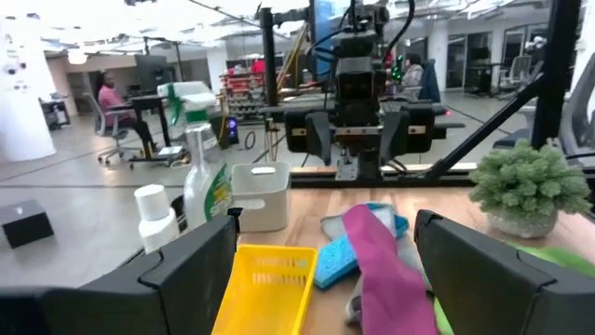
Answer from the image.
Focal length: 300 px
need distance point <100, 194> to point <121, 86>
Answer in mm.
2695 millimeters
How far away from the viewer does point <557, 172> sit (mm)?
415 millimeters
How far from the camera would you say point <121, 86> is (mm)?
5180 millimeters
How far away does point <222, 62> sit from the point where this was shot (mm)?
5156 millimeters
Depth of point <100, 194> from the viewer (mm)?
3276 millimeters
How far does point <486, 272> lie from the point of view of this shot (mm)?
71 millimeters
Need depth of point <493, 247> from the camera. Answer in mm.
75 millimeters
